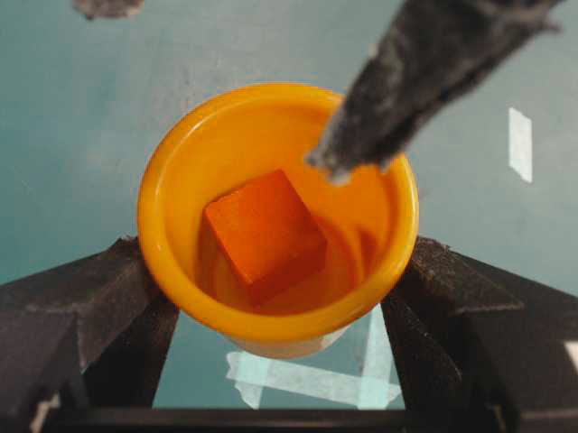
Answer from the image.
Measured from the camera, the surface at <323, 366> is 9.9 in away.
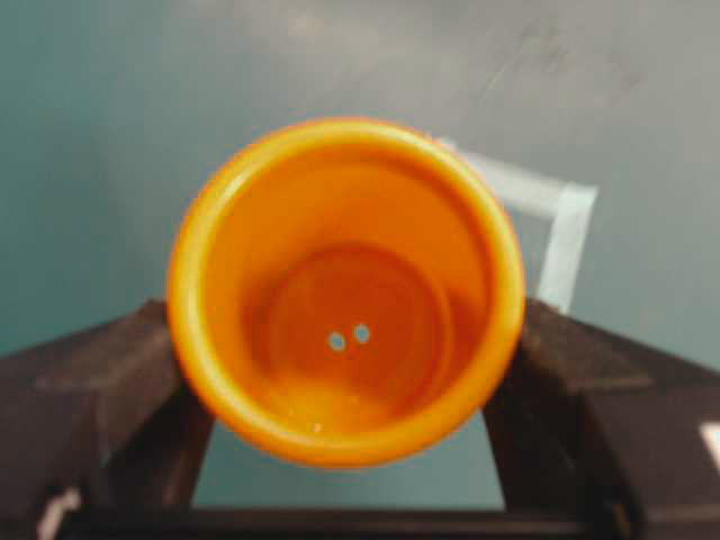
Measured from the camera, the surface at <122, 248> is 9.4 in away.
